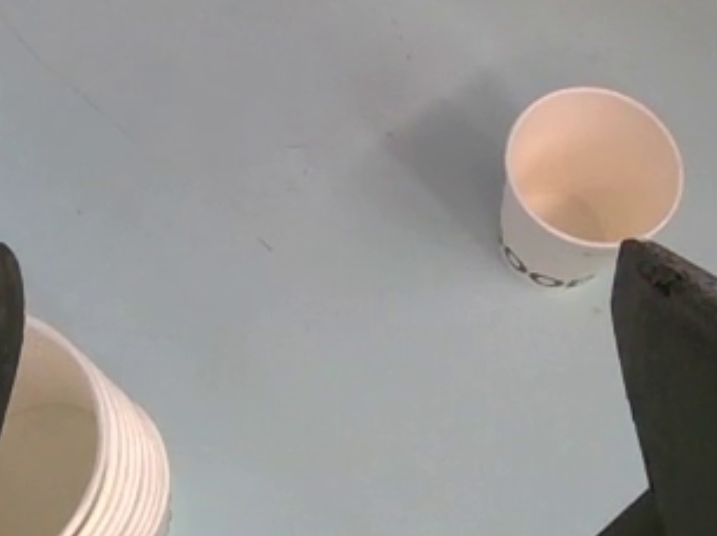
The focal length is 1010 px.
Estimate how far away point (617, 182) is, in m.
0.56
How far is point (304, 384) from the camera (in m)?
0.56
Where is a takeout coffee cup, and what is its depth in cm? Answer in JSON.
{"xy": [593, 184], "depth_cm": 57.7}
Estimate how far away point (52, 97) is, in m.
0.64
